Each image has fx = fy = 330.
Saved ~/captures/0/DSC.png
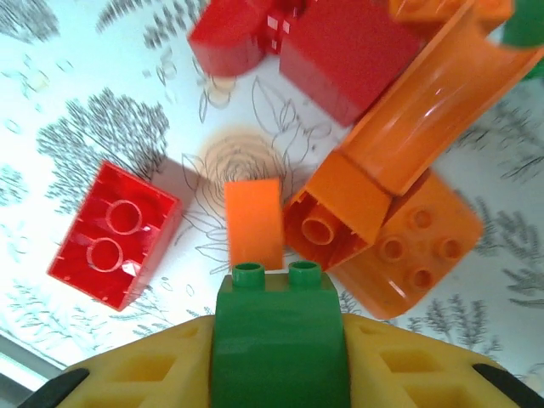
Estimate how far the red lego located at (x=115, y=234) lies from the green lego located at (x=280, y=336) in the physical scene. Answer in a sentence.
distance from the green lego located at (x=280, y=336) to the red lego located at (x=115, y=234) is roughly 8.4 centimetres
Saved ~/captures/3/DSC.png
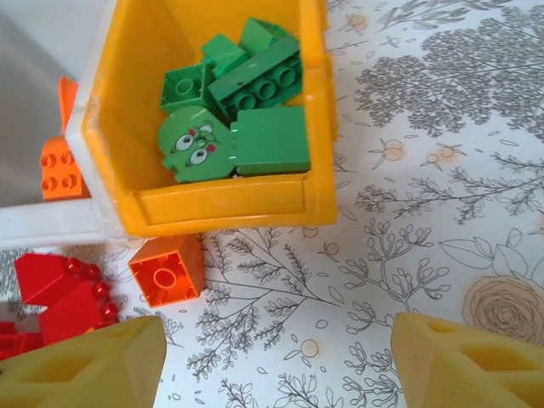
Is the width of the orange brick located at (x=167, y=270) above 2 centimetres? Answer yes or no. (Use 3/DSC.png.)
Yes.
